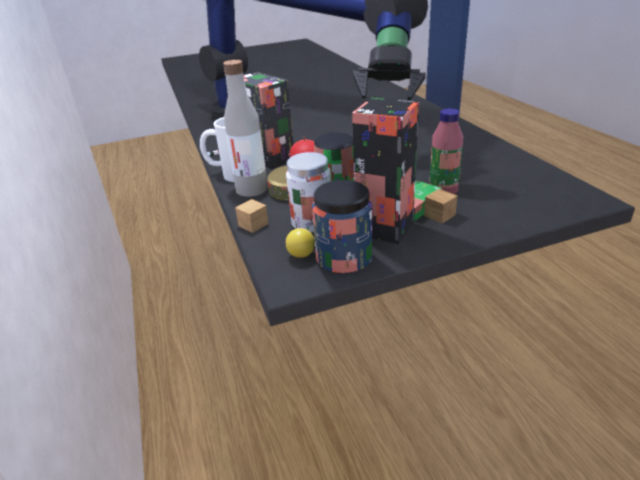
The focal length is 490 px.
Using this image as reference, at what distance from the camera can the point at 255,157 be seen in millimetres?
870

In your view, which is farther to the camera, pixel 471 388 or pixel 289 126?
pixel 471 388

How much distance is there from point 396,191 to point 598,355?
4.691ft

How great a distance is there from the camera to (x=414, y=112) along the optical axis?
67.6 centimetres

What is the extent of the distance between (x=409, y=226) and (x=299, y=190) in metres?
0.18

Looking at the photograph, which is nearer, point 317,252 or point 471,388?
point 317,252

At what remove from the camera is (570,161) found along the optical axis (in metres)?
3.04

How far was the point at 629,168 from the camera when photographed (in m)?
2.91

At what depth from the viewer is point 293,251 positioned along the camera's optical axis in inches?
27.86

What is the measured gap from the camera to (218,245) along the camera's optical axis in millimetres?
2483

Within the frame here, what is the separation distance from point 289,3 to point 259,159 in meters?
0.36

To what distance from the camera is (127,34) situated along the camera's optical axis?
350.6 cm

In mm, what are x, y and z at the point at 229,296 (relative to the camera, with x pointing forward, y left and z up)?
(2134, 392, -244)

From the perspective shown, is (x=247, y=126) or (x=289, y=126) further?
(x=289, y=126)

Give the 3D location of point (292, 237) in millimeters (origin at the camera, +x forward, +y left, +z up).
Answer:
(706, 39, 4)

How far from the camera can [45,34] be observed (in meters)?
1.66

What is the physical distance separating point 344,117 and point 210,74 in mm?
342
